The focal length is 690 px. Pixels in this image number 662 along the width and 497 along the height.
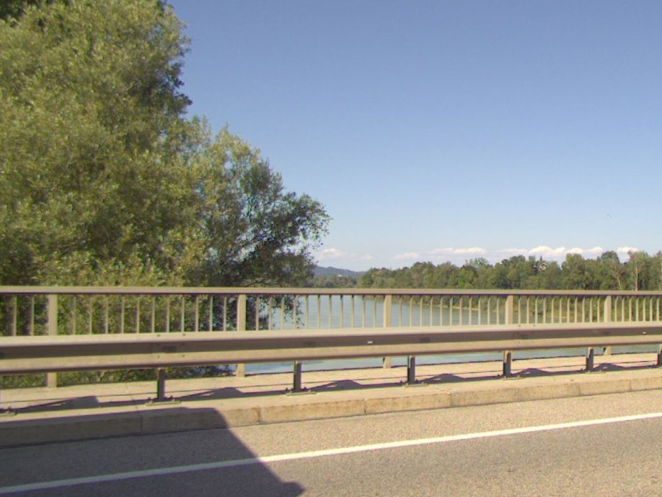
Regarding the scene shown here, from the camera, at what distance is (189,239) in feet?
29.8

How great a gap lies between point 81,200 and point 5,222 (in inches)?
34.3

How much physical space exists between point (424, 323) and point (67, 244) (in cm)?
546

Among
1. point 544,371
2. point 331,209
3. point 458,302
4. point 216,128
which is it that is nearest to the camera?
point 544,371

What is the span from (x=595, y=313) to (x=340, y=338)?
16.4 ft

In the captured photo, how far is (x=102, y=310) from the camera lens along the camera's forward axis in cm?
784

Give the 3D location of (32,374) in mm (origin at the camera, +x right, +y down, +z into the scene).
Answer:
(-3024, 1263, 7689)

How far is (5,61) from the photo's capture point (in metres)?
11.0

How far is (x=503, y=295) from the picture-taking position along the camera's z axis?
965 centimetres

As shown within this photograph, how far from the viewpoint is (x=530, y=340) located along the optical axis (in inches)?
316

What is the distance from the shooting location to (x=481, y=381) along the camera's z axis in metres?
7.47

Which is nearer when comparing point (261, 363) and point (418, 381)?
point (418, 381)

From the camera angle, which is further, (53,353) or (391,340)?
(391,340)

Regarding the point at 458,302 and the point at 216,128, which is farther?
the point at 216,128

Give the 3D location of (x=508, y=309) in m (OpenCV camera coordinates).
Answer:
(2.54, 0.84, 9.60)

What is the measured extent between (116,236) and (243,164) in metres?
2.87

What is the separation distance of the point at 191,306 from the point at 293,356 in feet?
6.71

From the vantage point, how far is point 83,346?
6381mm

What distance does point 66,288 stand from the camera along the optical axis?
8.95m

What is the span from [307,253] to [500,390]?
8091 millimetres

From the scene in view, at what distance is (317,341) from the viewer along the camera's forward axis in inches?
277

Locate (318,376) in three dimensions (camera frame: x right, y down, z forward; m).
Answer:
(-0.12, 1.37, 7.76)

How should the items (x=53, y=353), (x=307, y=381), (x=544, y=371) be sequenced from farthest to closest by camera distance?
(x=544, y=371) → (x=307, y=381) → (x=53, y=353)
